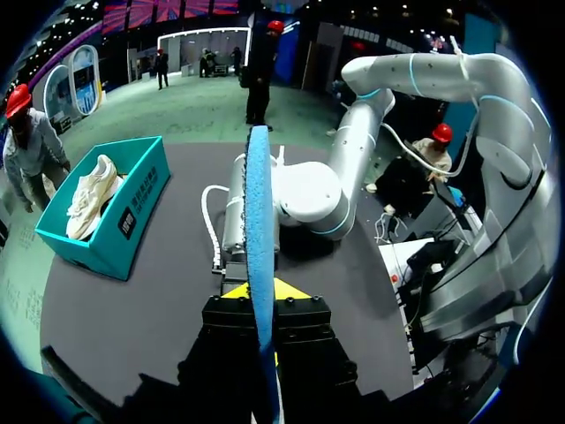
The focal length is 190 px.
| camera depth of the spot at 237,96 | 374 cm |
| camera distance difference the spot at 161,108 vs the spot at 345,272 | 264 cm |
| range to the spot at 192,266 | 36 cm |
